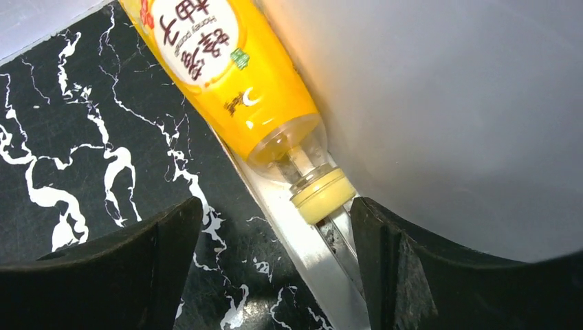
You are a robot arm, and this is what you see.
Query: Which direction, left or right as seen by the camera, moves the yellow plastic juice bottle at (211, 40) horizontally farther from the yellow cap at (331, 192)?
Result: left
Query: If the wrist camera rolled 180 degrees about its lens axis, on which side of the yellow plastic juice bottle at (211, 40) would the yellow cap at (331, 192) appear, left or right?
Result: left
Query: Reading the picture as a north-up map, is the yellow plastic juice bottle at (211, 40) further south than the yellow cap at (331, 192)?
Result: no
